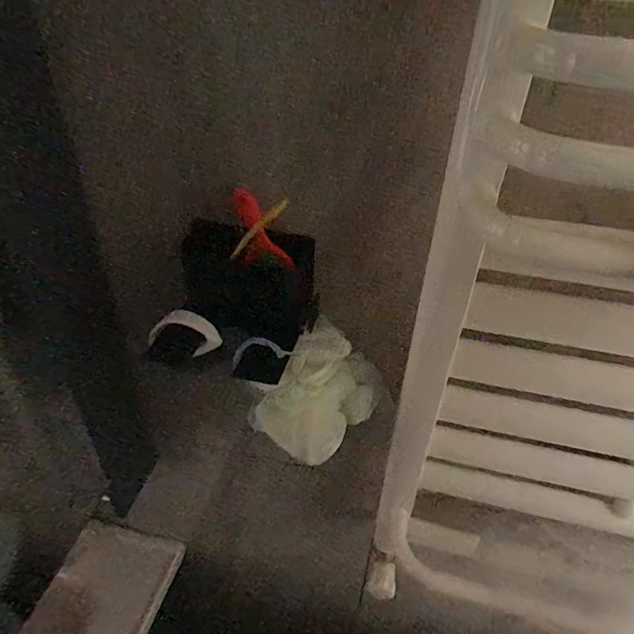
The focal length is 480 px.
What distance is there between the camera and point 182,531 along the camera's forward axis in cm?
87.3

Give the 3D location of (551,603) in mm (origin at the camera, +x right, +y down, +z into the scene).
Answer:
(248, 304, 509)

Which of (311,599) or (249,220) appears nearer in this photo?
(249,220)

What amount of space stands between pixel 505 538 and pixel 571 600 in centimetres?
8.9

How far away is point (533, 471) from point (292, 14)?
52.1 centimetres

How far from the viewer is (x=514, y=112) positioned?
315mm

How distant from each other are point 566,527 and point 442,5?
1.826 feet

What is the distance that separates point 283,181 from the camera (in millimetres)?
462

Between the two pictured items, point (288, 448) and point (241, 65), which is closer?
point (241, 65)

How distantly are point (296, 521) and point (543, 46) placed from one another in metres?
0.872

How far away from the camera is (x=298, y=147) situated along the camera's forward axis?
44.8 cm

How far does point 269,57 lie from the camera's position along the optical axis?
0.384m

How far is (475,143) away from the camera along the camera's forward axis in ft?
1.096

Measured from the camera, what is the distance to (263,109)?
0.406 m

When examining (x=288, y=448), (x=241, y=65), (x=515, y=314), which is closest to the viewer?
(x=241, y=65)

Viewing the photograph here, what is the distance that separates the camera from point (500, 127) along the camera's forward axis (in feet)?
1.049

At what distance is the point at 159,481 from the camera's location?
78.2cm

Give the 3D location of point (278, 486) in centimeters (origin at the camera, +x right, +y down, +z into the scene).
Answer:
(-7.0, 31.5, 90.0)

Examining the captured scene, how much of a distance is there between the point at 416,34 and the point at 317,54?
0.098m

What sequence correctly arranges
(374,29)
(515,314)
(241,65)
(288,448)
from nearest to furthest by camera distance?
(241,65) < (374,29) < (288,448) < (515,314)

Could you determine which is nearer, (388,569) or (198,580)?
(388,569)

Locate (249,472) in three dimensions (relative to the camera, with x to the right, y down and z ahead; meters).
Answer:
(-0.121, 0.281, 0.877)

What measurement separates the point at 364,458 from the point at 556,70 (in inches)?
30.19
